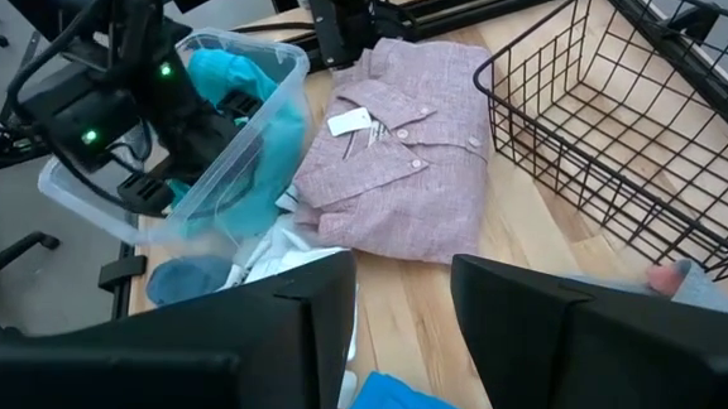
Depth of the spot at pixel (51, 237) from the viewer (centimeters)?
Roughly 165.1 centimeters
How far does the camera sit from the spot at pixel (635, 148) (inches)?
Roughly 18.3 inches
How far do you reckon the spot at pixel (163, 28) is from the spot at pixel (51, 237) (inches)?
Roughly 67.4 inches
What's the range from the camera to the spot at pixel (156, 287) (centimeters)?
Roughly 48.7 centimeters
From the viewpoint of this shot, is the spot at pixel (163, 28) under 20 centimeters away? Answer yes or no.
No
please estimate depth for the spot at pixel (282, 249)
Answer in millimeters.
Roughly 473 millimeters
